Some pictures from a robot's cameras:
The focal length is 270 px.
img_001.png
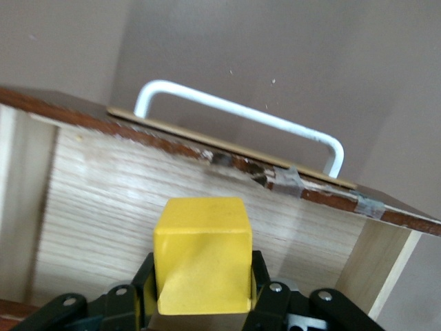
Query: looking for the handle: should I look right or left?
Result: left
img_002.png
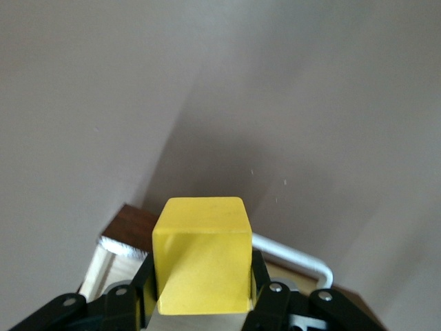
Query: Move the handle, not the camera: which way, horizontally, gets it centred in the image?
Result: left
